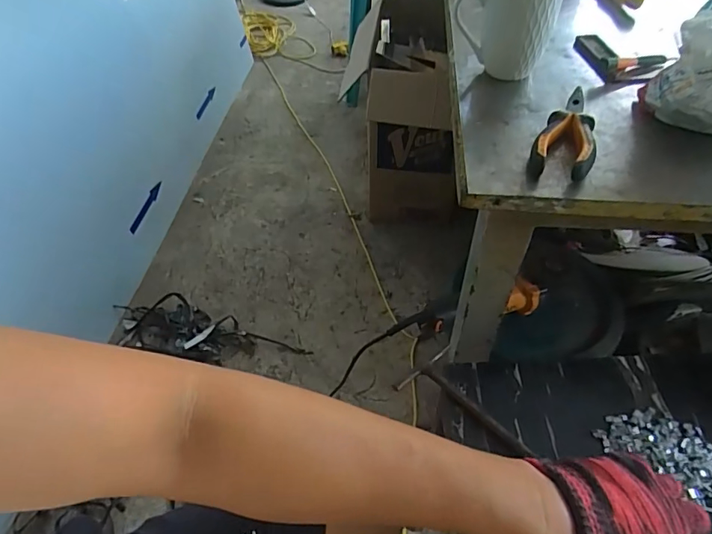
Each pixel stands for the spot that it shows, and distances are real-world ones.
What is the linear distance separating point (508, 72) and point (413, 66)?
2.545ft

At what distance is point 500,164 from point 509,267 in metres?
0.13

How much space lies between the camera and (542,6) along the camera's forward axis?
19.54 inches

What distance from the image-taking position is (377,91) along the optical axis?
3.790ft

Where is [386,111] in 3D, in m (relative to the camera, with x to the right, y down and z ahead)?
(0.073, -0.377, 1.159)

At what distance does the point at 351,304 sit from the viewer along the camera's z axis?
129.5cm

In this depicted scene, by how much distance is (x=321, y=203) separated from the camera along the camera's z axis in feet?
5.07

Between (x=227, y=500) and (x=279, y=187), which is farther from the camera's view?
(x=279, y=187)

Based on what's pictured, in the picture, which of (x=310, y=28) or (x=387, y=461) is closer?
(x=387, y=461)

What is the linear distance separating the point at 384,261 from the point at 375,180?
0.24 meters

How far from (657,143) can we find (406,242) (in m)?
0.93

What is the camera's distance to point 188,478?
28.8 centimetres

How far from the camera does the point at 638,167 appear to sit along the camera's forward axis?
532 millimetres

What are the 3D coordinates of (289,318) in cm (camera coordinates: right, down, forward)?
(-18.0, 13.8, 128.6)

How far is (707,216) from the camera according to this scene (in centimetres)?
41.9

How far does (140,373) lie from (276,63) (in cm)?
217.3

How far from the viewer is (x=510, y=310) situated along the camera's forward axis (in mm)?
846

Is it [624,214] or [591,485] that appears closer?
[591,485]

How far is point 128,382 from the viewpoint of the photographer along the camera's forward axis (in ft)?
0.85

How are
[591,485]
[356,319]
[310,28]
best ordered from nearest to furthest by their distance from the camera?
[591,485] → [356,319] → [310,28]

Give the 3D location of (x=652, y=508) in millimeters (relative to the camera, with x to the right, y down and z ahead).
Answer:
(204, 166, 329)

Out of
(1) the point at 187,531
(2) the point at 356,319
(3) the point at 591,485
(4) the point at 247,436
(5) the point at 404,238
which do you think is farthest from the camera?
(5) the point at 404,238

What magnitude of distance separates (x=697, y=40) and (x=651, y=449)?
356 mm
